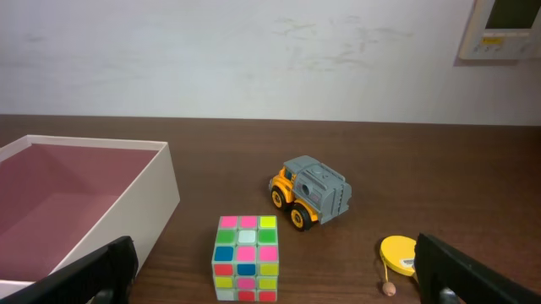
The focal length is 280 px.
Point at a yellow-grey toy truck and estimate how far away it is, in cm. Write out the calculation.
Pixel: (310, 189)
Opposite edges: (284, 164), (333, 217)
Size in the image = √((333 - 284)² + (217 - 164)²) = 72 px
True size ≈ 8.4 cm
Depth = focal length · true size / size in the image = 280 · 8.4 / 72 = 32.7 cm
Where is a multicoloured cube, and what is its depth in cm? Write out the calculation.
Pixel: (245, 257)
Opposite edges: (212, 258), (278, 258)
Size in the image = 278 - 212 = 66 px
True size ≈ 5.5 cm
Depth = focal length · true size / size in the image = 280 · 5.5 / 66 = 23.3 cm
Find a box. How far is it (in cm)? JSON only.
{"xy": [89, 191], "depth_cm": 37.9}
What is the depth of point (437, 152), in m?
0.499
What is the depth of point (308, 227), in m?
0.318
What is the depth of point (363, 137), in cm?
55.3
